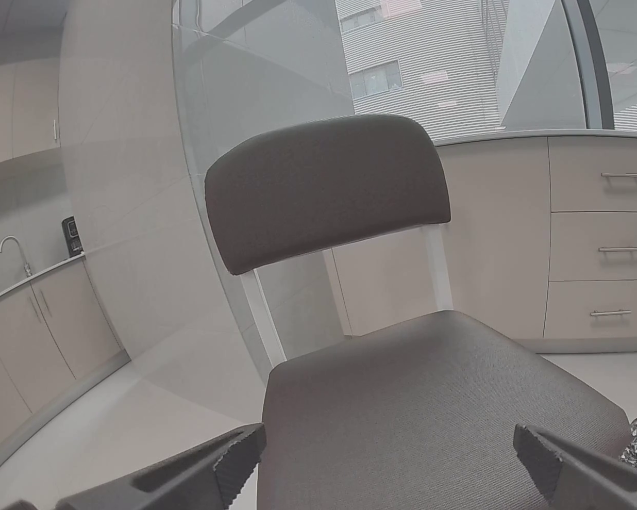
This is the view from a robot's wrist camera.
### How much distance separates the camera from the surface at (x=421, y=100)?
1.188 metres.

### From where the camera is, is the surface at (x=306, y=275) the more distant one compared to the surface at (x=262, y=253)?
Yes.

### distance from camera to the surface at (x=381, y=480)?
0.175 metres.

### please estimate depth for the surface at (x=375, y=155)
0.408 metres.

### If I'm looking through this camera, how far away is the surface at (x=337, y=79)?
1.217 metres.

